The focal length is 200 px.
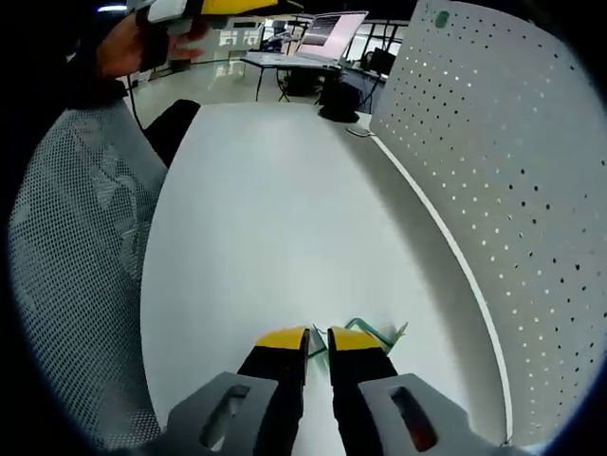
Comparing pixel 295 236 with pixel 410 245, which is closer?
pixel 295 236

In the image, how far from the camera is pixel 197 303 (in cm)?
13.4

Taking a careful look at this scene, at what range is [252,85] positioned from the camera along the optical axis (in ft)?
9.683

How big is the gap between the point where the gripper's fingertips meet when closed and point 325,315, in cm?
3.0

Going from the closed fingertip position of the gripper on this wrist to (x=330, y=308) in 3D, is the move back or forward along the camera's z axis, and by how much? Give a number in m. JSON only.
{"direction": "forward", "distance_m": 0.032}

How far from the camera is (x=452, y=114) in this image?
19.9 centimetres

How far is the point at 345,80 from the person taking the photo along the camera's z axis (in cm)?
216.8

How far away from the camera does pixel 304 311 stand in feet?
0.504

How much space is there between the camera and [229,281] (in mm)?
153

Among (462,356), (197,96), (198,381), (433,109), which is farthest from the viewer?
(197,96)

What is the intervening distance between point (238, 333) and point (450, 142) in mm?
337

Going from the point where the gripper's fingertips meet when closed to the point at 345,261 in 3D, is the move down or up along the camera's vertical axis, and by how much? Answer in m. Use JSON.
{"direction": "up", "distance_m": 0.027}

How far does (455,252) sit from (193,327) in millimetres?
319

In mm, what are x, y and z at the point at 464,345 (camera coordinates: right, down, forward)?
(171, 128, 154)

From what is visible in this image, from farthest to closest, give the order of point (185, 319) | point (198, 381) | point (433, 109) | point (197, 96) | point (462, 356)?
point (197, 96)
point (433, 109)
point (462, 356)
point (185, 319)
point (198, 381)

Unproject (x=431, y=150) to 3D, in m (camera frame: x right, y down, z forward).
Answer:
(0.181, -0.128, 0.256)

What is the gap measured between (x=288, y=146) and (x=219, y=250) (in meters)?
0.207

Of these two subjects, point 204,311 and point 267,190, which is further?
point 267,190

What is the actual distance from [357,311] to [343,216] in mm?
109

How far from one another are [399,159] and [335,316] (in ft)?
0.992

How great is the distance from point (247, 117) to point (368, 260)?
1.182ft

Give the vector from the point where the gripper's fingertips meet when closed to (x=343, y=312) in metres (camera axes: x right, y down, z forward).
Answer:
(0.013, 0.012, 0.032)

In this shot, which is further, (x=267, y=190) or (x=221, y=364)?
(x=267, y=190)

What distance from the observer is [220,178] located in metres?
0.224

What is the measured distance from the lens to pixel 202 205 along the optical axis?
0.193m

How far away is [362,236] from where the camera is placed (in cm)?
21.7

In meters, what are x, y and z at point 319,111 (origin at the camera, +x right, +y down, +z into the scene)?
(0.010, -0.296, 0.426)
